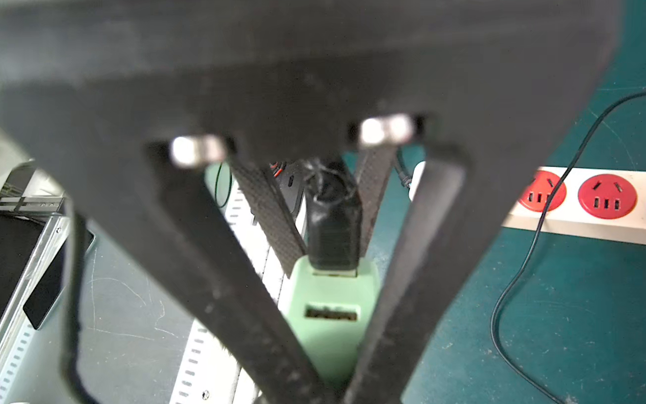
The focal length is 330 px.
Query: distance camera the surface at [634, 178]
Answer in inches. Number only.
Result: 10.8
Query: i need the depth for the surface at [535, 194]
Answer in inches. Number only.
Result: 11.7
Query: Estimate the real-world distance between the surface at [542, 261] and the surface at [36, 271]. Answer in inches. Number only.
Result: 30.4
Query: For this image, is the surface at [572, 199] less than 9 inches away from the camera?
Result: No.
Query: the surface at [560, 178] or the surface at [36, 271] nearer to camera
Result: surface at [560, 178]
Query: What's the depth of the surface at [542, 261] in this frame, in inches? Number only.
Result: 11.7
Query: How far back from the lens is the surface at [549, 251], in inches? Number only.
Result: 11.8
